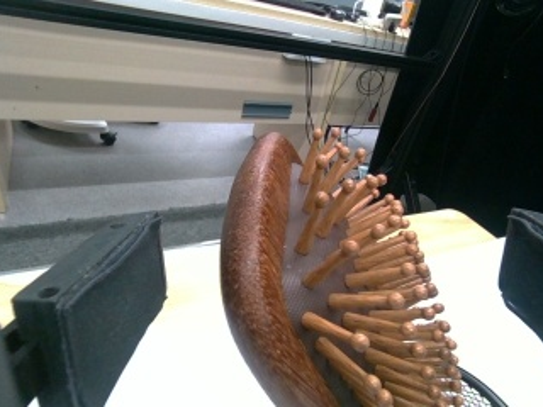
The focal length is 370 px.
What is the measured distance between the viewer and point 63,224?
48.71 inches

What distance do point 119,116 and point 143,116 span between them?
7.3 centimetres

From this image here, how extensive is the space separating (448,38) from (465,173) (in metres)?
0.512

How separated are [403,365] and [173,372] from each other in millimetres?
226

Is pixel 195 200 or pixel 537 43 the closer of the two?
pixel 537 43

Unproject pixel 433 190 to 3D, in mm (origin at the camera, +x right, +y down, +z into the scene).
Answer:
(683, -54, 1509)

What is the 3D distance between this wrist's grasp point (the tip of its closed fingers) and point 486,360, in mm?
300

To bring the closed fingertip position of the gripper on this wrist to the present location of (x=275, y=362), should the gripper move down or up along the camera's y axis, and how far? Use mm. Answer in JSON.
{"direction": "down", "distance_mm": 20}

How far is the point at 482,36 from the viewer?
117.4 centimetres

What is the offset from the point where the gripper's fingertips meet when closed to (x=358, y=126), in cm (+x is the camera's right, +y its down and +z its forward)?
(38.8, -36.4, 156.4)

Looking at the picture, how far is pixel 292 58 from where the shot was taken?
1.336 m

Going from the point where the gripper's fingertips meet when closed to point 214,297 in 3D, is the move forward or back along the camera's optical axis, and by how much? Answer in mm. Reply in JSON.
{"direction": "forward", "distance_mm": 212}

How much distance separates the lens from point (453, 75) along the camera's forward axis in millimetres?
1221

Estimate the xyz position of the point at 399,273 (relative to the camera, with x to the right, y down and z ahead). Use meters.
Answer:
(0.025, 0.013, 0.069)

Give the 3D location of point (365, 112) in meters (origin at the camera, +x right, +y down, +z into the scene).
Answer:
(0.428, -0.411, 1.645)

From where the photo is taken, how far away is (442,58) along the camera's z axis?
3.950 feet

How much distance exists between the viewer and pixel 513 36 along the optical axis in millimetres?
1167

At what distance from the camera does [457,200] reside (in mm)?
1438

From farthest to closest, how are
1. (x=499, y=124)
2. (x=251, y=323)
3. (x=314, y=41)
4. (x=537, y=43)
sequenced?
1. (x=499, y=124)
2. (x=537, y=43)
3. (x=314, y=41)
4. (x=251, y=323)

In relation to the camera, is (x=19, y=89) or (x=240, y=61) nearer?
(x=19, y=89)

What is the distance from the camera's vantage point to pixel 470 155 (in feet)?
4.484

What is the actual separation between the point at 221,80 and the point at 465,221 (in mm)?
992

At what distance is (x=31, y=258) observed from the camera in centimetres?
110.1

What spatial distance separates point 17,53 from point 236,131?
1.201m

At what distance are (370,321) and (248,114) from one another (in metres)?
1.413

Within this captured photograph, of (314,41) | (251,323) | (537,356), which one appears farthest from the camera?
(314,41)
